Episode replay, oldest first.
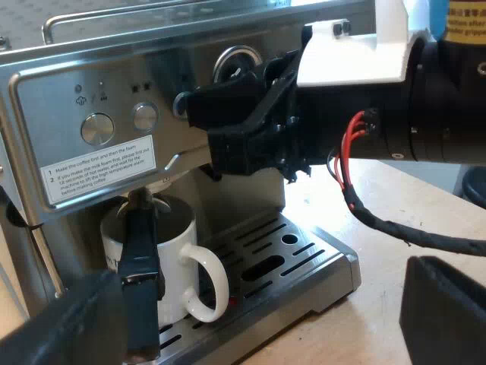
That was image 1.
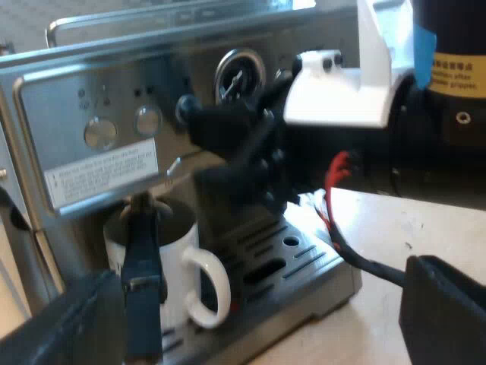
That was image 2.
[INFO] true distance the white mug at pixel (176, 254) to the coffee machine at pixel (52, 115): 17.1 centimetres
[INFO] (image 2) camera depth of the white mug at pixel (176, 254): 38.4 centimetres
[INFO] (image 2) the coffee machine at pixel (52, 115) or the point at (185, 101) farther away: the point at (185, 101)
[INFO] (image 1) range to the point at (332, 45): 22.6 centimetres
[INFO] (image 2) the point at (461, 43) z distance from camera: 16.8 centimetres
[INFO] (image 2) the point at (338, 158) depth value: 22.5 centimetres
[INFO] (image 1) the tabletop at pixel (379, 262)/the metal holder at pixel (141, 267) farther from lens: the tabletop
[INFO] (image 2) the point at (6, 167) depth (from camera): 26.7 centimetres
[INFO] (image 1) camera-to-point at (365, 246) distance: 61.3 centimetres
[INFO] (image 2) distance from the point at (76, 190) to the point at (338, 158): 15.4 centimetres
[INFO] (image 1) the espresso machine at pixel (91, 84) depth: 25.3 centimetres
